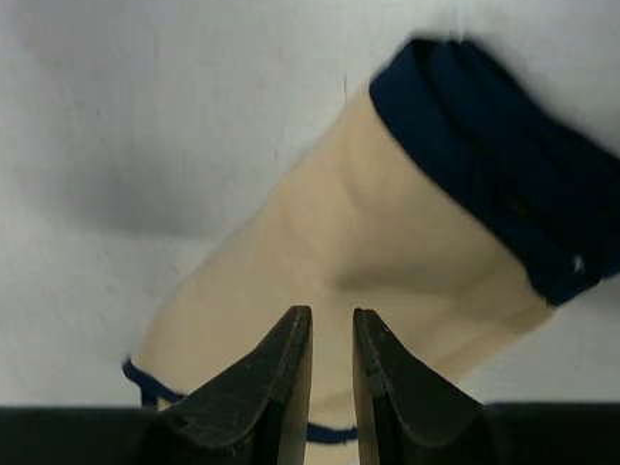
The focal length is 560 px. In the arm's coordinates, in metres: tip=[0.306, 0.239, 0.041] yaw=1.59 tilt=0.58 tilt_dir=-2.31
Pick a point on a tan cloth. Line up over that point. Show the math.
Tan cloth: pixel (356, 229)
Going straight down, the gripper lands at: (359, 264)
Offset right in the image ≈ -0.002 m
Offset up in the image ≈ 0.012 m
Image right, in the arm's axes = (cos(yaw), sin(yaw)) = (cos(1.59), sin(1.59)) = (-0.019, 1.000)
Image up, in the arm's axes = (-sin(yaw), cos(yaw)) = (-1.000, -0.019)
Move = offset right * image right + offset up * image up = -0.002 * (-0.019, 1.000) + 0.012 * (-1.000, -0.019) = (-0.012, -0.002) m
New position = tip + move = (0.306, 0.239) + (-0.012, -0.002) = (0.294, 0.237) m
Length of the move = sqrt((-0.012)^2 + (-0.002)^2) = 0.012 m
Lined up before moving (within 0.02 m)? 0.012 < 0.02, so yes
